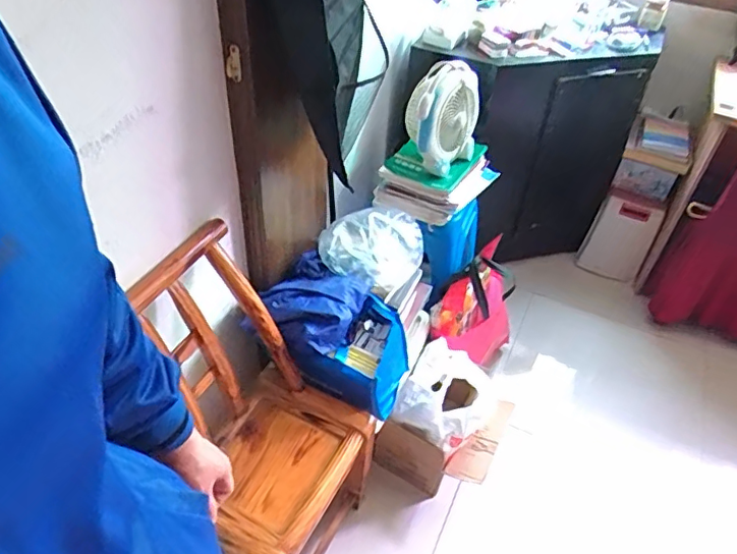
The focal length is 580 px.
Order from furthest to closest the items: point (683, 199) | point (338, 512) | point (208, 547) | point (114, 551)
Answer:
point (683, 199) → point (338, 512) → point (208, 547) → point (114, 551)

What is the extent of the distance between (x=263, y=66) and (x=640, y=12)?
3.845 feet

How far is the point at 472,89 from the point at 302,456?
92.1 cm

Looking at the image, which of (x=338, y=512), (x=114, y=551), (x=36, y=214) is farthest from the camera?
(x=338, y=512)

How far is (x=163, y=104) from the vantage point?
2.877 feet

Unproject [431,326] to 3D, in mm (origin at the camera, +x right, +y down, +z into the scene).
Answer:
(168, 133, 1549)

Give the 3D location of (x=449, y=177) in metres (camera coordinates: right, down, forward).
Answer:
(0.212, -0.259, 1.505)

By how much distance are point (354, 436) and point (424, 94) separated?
780 mm

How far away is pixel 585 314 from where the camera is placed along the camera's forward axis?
208.6 cm

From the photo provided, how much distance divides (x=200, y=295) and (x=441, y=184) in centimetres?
69.9

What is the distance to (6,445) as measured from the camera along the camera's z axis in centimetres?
21.6

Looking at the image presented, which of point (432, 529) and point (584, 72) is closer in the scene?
point (432, 529)

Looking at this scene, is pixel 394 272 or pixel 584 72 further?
pixel 584 72

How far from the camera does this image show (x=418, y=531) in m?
1.42

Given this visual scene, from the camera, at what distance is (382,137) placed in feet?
5.18

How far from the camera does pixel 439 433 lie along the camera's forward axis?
1.35 m

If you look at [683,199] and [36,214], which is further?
[683,199]

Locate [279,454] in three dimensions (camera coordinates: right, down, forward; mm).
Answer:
(-182, 362, 1173)

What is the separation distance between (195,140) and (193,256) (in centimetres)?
20.7

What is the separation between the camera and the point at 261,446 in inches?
46.36

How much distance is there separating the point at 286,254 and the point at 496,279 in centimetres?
59.3

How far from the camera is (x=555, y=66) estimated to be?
5.073ft

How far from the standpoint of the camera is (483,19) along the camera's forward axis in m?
1.59
